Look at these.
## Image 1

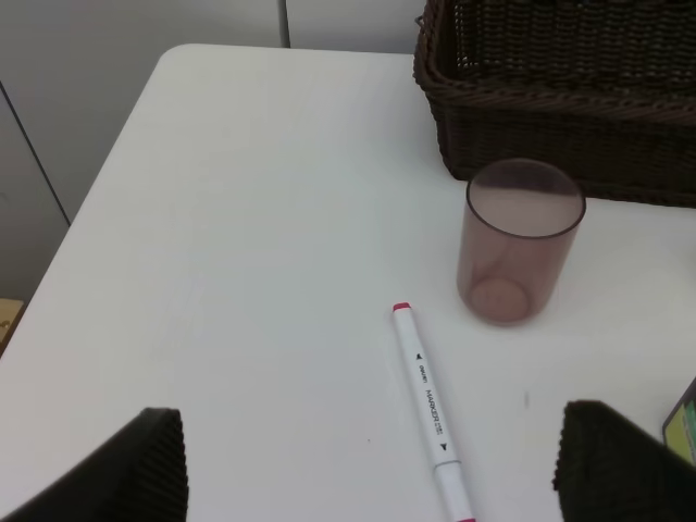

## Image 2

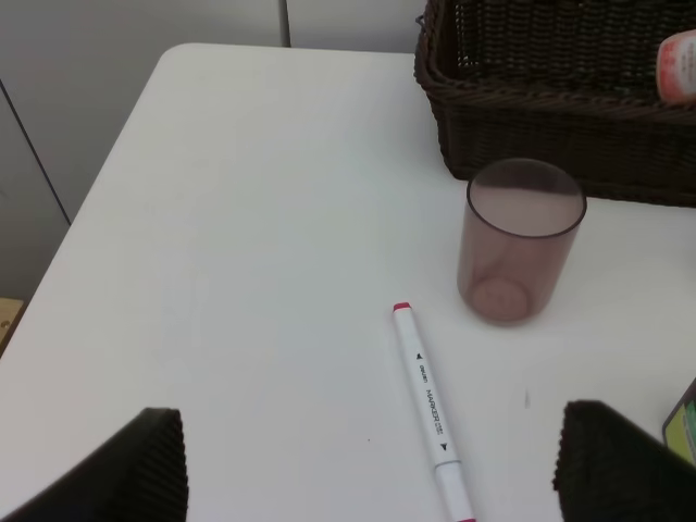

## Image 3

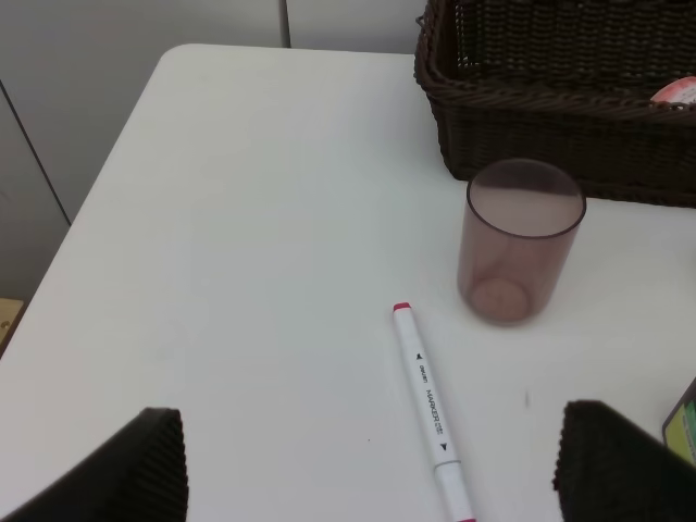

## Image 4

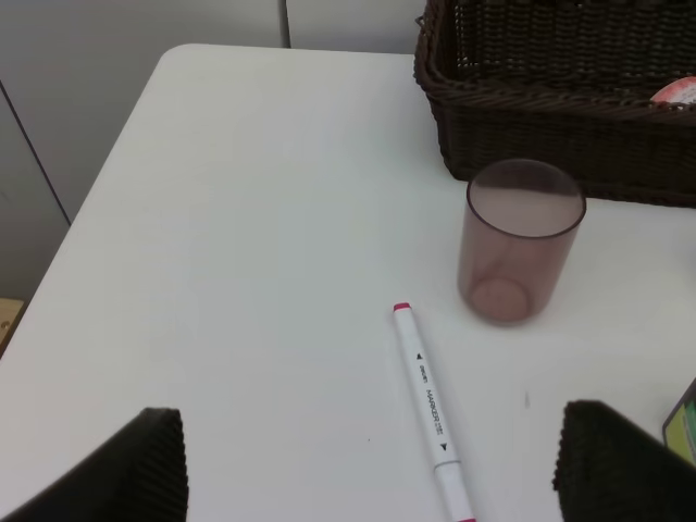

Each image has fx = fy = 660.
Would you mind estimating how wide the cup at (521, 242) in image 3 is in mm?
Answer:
58
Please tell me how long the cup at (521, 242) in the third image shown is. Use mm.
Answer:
99
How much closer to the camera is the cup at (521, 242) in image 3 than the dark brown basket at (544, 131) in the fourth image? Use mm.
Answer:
88
